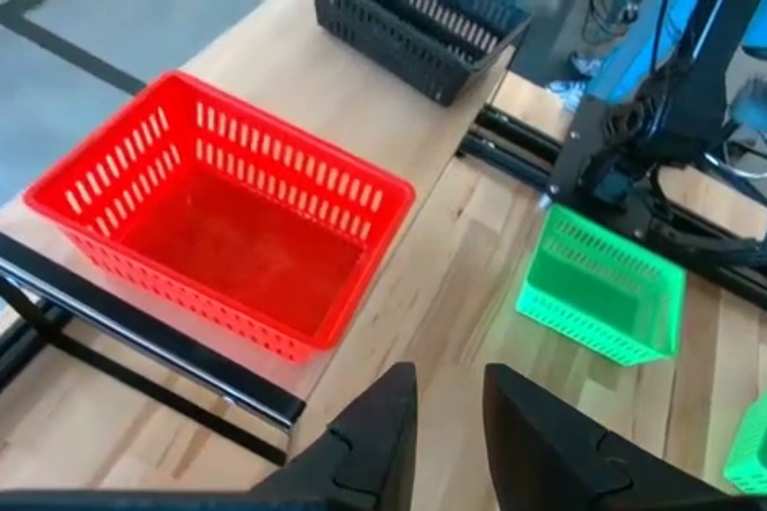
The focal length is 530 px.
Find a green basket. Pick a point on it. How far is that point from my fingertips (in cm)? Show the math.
Where the fingertips would meet: at (459, 390), depth ≈ 11.0 cm
Green basket: at (604, 292), depth ≈ 55.8 cm
Ahead = object depth − fingertip depth = 55.8 − 11.0 = 44.8 cm
Right of the fingertips ≈ 19.6 cm
Down from the fingertips ≈ -2.5 cm
Total distance = √(ahead² + right² + down²) = √(44.8² + 19.6² + (-2.5)²) = 49.0 cm
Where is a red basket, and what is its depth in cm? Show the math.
Position in the image: (223, 210)
Edge pixels: (170, 298), (260, 111)
Apparent size = √((260 − 170)² + (298 − 111)²) = 208 px
Real size ≈ 11.6 cm
Depth = focal length × real size / apparent size = 530 × 11.6 / 208 = 29.6 cm
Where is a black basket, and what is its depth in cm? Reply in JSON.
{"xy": [424, 54], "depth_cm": 39.1}
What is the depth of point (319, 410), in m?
0.43
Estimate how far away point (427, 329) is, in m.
0.49
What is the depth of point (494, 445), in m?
0.09
